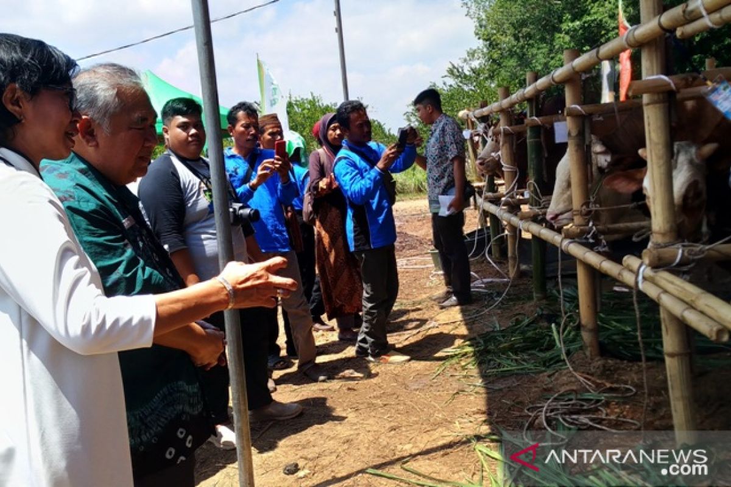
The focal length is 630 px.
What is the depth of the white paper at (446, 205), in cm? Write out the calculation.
Edge pixels: (446, 195), (446, 216)
Physical size: about 17.9 cm
Size in pixels = 216 - 195 = 21 px
Depth = focal length * physical size / size in pixels = 630 * 17.9 / 21 = 537.0 cm
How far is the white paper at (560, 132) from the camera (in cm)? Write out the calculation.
Edge pixels: (560, 121), (562, 143)
Physical size: about 13.1 cm
Size in pixels = sqrt((562 - 560)^2 + (143 - 121)^2) = 22 px
Depth = focal length * physical size / size in pixels = 630 * 13.1 / 22 = 375.1 cm
